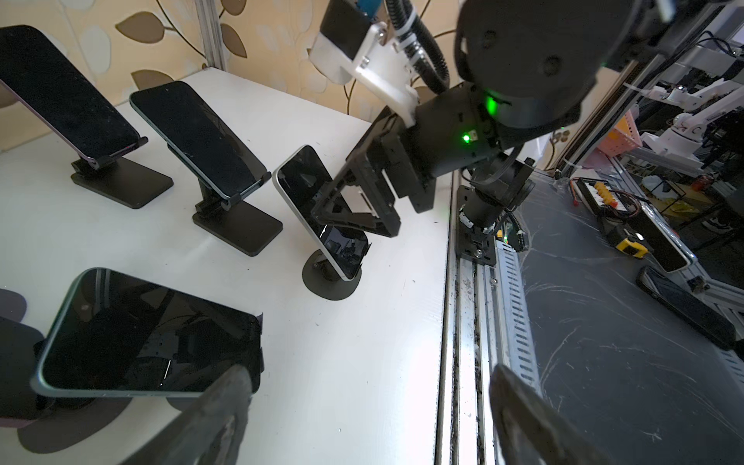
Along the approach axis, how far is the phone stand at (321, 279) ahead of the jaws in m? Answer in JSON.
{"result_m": 0.240}
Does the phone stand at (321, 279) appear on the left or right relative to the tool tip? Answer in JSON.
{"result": "left"}
